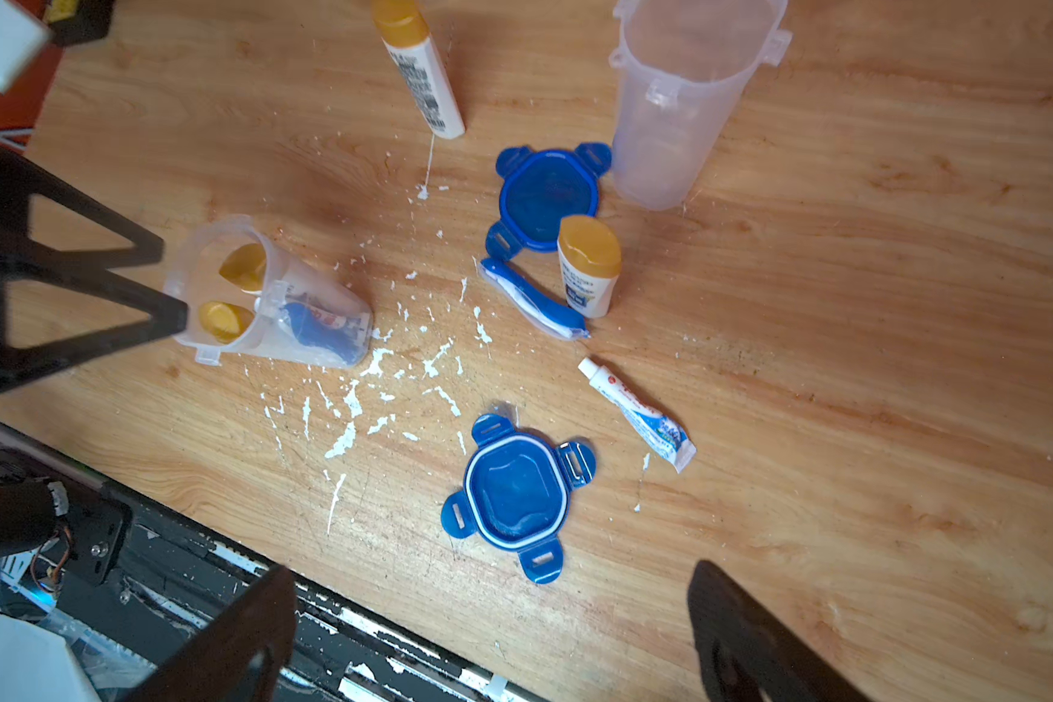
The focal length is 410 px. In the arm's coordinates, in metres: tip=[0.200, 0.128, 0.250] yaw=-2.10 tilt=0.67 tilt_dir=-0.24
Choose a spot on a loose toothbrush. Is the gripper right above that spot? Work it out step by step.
Loose toothbrush: at (532, 299)
Spot straight below the gripper: (560, 478)
Gap right in the picture ≈ -0.020 m
Gap up in the picture ≈ 0.135 m
Picture right, in the arm's axes = (cos(yaw), sin(yaw)) = (cos(-2.10), sin(-2.10)) = (-0.505, -0.863)
Picture up, in the arm's axes = (-sin(yaw), cos(yaw)) = (0.863, -0.505)
Move = gap right · picture right + gap up · picture up = -0.020 · (-0.505, -0.863) + 0.135 · (0.863, -0.505) = (0.127, -0.051) m
Goal = tip + move = (0.200, 0.128) + (0.127, -0.051) = (0.327, 0.077) m
Length of the move = √(0.127² + (-0.051)²) = 0.137 m
Lined up (within 0.02 m)? 0.137 ≥ 0.02, so no
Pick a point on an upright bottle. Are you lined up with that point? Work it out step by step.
Upright bottle: at (589, 264)
Spot straight below the gripper: (560, 478)
Gap right in the picture ≈ 0.025 m
Gap up in the picture ≈ 0.120 m
Picture right, in the arm's axes = (cos(yaw), sin(yaw)) = (cos(-2.10), sin(-2.10)) = (-0.505, -0.863)
Picture up, in the arm's axes = (-sin(yaw), cos(yaw)) = (0.863, -0.505)
Move = gap right · picture right + gap up · picture up = 0.025 · (-0.505, -0.863) + 0.120 · (0.863, -0.505) = (0.091, -0.082) m
Goal = tip + move = (0.200, 0.128) + (0.091, -0.082) = (0.291, 0.046) m
Length of the move = √(0.091² + (-0.082)²) = 0.122 m
Lined up (within 0.02 m)? 0.122 ≥ 0.02, so no
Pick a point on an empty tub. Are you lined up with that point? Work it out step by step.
Empty tub: at (672, 106)
Spot straight below the gripper: (560, 478)
Gap right in the picture ≈ 0.071 m
Gap up in the picture ≈ 0.195 m
Picture right, in the arm's axes = (cos(yaw), sin(yaw)) = (cos(-2.10), sin(-2.10)) = (-0.505, -0.863)
Picture up, in the arm's axes = (-sin(yaw), cos(yaw)) = (0.863, -0.505)
Move = gap right · picture right + gap up · picture up = 0.071 · (-0.505, -0.863) + 0.195 · (0.863, -0.505) = (0.132, -0.160) m
Goal = tip + move = (0.200, 0.128) + (0.132, -0.160) = (0.332, -0.032) m
Length of the move = √(0.132² + (-0.160)²) = 0.207 m
Lined up (within 0.02 m)? 0.207 ≥ 0.02, so no
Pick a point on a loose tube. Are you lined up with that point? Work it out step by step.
Loose tube: at (636, 415)
Spot straight below the gripper: (560, 478)
Gap right in the picture ≈ 0.057 m
Gap up in the picture ≈ 0.045 m
Picture right, in the arm's axes = (cos(yaw), sin(yaw)) = (cos(-2.10), sin(-2.10)) = (-0.505, -0.863)
Picture up, in the arm's axes = (-sin(yaw), cos(yaw)) = (0.863, -0.505)
Move = gap right · picture right + gap up · picture up = 0.057 · (-0.505, -0.863) + 0.045 · (0.863, -0.505) = (0.010, -0.072) m
Goal = tip + move = (0.200, 0.128) + (0.010, -0.072) = (0.210, 0.056) m
Length of the move = √(0.010² + (-0.072)²) = 0.073 m
Lined up (within 0.02 m)? 0.073 ≥ 0.02, so no
